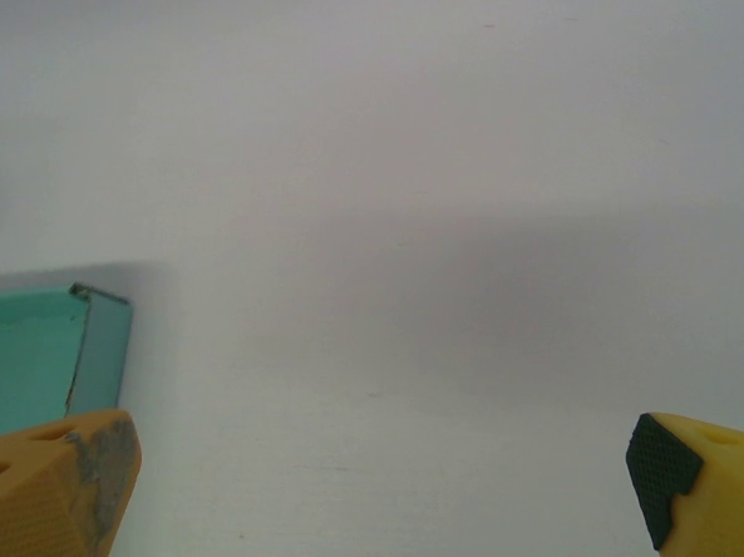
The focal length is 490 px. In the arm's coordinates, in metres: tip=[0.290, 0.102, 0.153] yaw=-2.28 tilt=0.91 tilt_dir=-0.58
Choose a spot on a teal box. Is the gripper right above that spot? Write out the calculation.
Teal box: at (49, 344)
Spot straight below the gripper: (437, 468)
Error right in the picture ≈ -0.214 m
Error up in the picture ≈ 0.065 m
Picture right, in the arm's axes = (cos(yaw), sin(yaw)) = (cos(-2.28), sin(-2.28)) = (-0.651, -0.759)
Picture up, in the arm's axes = (-sin(yaw), cos(yaw)) = (0.759, -0.651)
Move = error right × picture right + error up × picture up = -0.214 × (-0.651, -0.759) + 0.065 × (0.759, -0.651) = (0.189, 0.120) m
New position = tip + move = (0.290, 0.102) + (0.189, 0.120) = (0.479, 0.222) m
Distance to move = √(0.189² + 0.120²) = 0.224 m
Lined up (within 0.02 m)? 0.224 ≥ 0.02, so no
